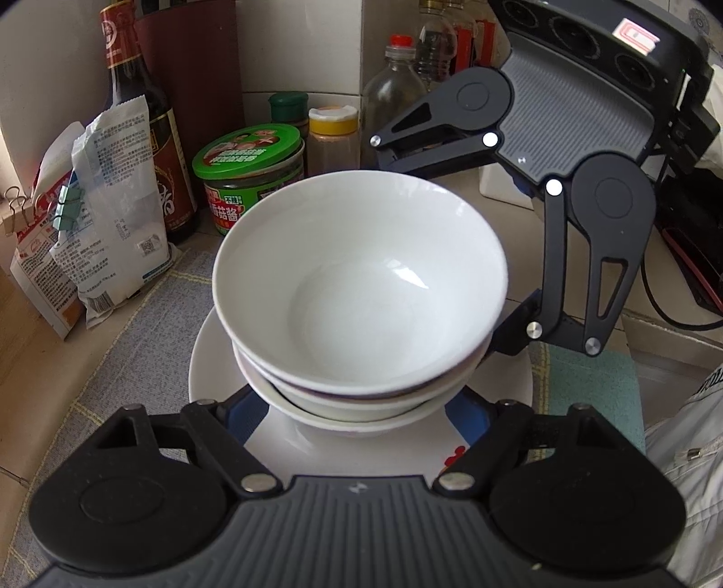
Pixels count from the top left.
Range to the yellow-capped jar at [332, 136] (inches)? 11.2
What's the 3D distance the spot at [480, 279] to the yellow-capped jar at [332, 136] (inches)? 9.1
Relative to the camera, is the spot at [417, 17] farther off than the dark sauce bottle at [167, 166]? Yep
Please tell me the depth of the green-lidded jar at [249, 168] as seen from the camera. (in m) 0.239
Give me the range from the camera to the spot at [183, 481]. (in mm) 56
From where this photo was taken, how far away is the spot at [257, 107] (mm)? 329
